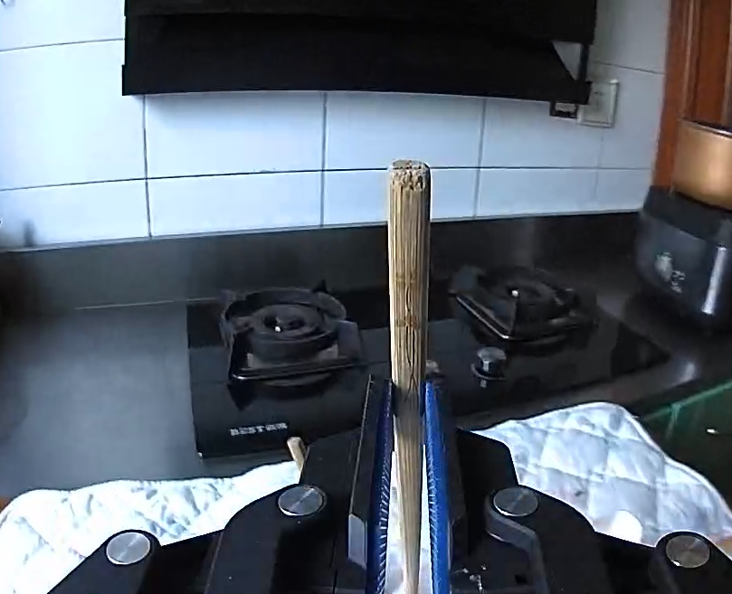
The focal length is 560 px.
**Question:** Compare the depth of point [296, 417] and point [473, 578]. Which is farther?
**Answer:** Point [296, 417].

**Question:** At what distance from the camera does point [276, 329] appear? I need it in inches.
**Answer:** 33.0 inches.

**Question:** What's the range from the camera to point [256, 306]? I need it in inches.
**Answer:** 35.2 inches.

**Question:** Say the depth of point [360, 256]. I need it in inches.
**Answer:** 42.8 inches.

